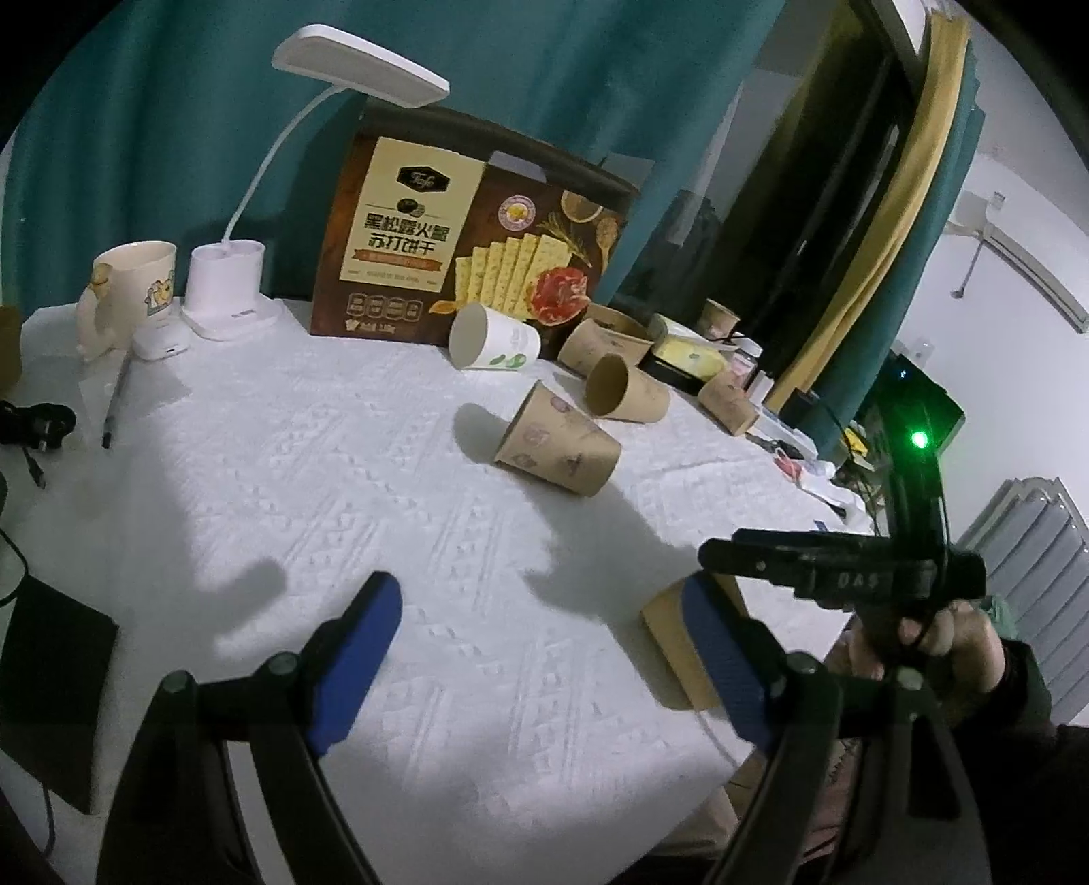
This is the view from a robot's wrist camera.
<question>I'm curious how wide the cup at pixel (550, 440) is.</question>
<answer>It's about 5.8 cm across.</answer>
<question>Length of the cup at pixel (550, 440)?</question>
<answer>Probably 8.7 cm.</answer>
<question>distance from the cup at pixel (550, 440) to the white lamp at pixel (224, 302)?</question>
<answer>It comes to 35.7 cm.</answer>
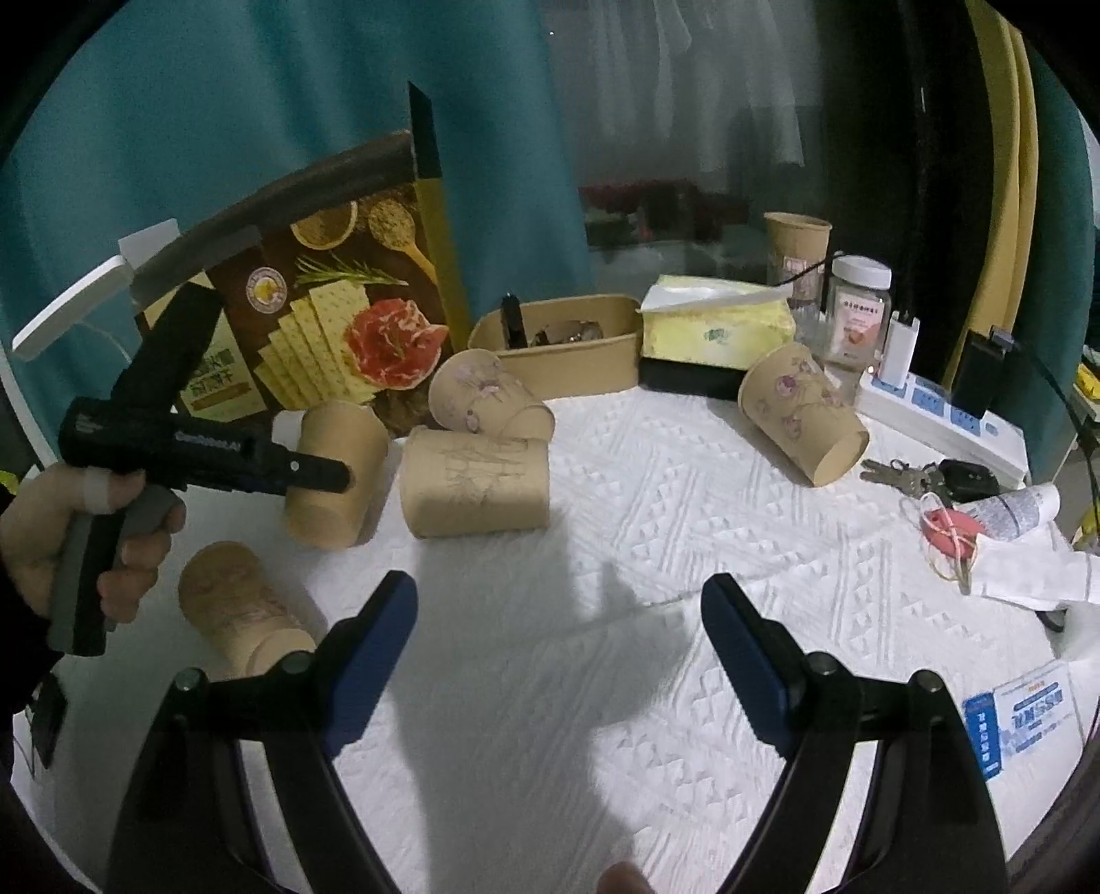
<question>I'm curious how wide the plain brown paper cup at pixel (460, 482) is.</question>
<answer>It's about 5.9 cm across.</answer>
<question>Length of the plain brown paper cup at pixel (460, 482)?</question>
<answer>Probably 8.5 cm.</answer>
<question>distance from the printed brown cup at pixel (227, 600) to the plain brown paper cup at pixel (460, 482)?</question>
<answer>It comes to 15.8 cm.</answer>
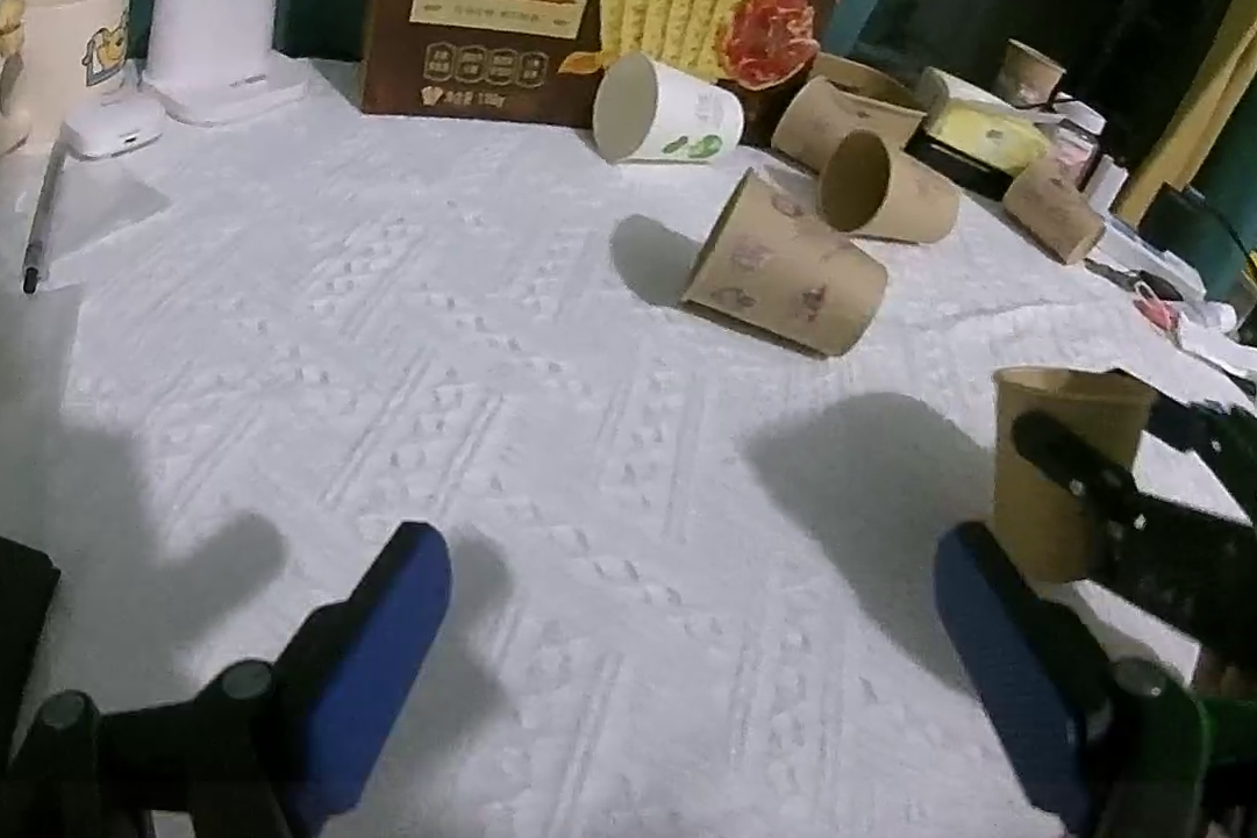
<question>distance from the cup at pixel (777, 272) to the white lamp at pixel (215, 67)?</question>
<answer>It comes to 36.0 cm.</answer>
